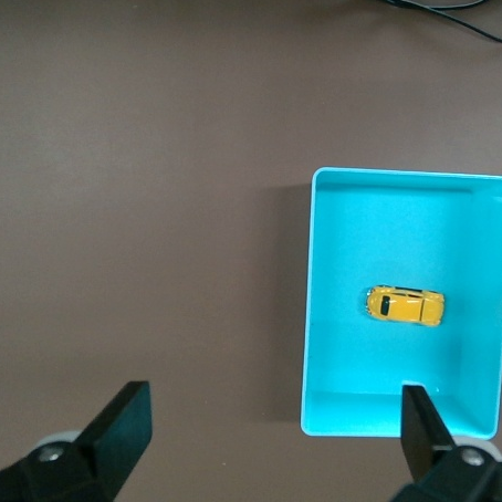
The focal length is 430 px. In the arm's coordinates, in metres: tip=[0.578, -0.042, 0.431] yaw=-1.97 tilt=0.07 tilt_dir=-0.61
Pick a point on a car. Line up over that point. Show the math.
Car: pixel (405, 304)
Spot straight below the gripper: (292, 266)
Error right in the image ≈ 0.151 m
Error up in the image ≈ -0.048 m
Image right, in the arm's axes = (cos(yaw), sin(yaw)) = (cos(-1.97), sin(-1.97)) = (-0.389, -0.921)
Image up, in the arm's axes = (-sin(yaw), cos(yaw)) = (0.921, -0.389)
Move = error right · image right + error up · image up = 0.151 · (-0.389, -0.921) + (-0.048) · (0.921, -0.389) = (-0.103, -0.120) m
New position = tip + move = (0.578, -0.042) + (-0.103, -0.120) = (0.475, -0.162) m
Length of the move = √((-0.103)² + (-0.120)²) = 0.158 m
Already lined up (within 0.02 m)? 0.158 ≥ 0.02, so no
